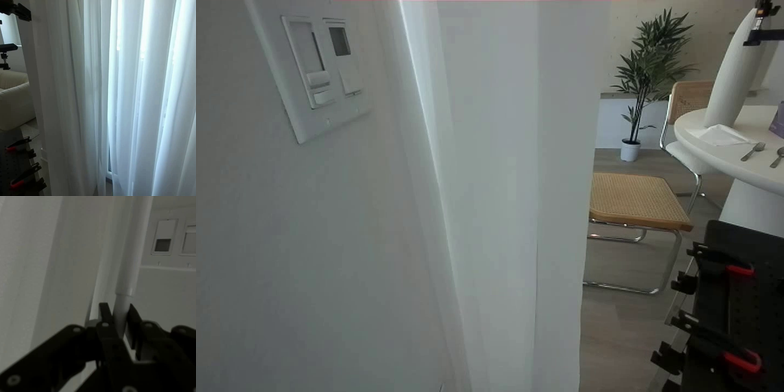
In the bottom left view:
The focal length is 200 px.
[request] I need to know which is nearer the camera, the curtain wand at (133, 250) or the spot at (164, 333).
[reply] The spot at (164, 333).
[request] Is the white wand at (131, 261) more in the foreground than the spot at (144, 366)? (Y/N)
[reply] N.
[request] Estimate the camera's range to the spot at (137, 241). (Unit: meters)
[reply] 0.150 m.
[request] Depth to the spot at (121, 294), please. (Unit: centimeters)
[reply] 15.2 cm.
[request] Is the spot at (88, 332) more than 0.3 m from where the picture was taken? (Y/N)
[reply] N.
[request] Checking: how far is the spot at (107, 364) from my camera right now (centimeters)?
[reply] 8.6 cm.
